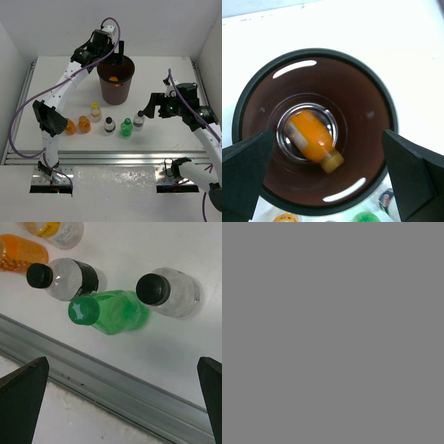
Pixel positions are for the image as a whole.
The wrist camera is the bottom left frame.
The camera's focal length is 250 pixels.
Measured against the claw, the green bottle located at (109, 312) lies left.
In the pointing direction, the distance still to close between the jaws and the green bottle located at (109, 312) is 11.8 centimeters.
